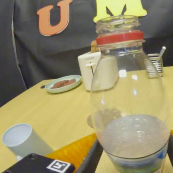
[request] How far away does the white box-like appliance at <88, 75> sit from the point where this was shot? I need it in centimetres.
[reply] 52.4 cm
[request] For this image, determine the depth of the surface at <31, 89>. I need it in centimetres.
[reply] 87.8 cm
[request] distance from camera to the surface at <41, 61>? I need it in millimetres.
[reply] 1031 mm
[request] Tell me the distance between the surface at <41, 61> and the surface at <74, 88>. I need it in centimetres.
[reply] 55.1 cm
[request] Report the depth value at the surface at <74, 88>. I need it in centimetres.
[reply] 64.4 cm
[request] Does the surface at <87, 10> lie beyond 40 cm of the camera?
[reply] Yes
